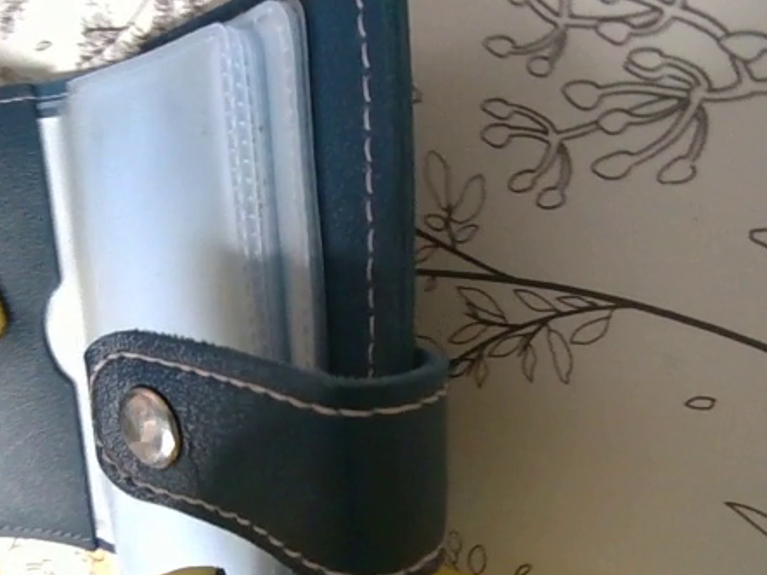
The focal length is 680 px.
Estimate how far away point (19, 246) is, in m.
0.144
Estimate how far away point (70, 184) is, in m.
0.130
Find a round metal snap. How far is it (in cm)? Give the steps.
Position in the image: (148, 425)
Edge pixels: (131, 390), (168, 464)
Size in the image = √((168 − 131)² + (464 − 390)²) = 83 px
Real size ≈ 1.0 cm
Depth = focal length × real size ÷ size in the image = 680 × 1.0 ÷ 83 = 8.2 cm
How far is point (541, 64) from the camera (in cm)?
8.1
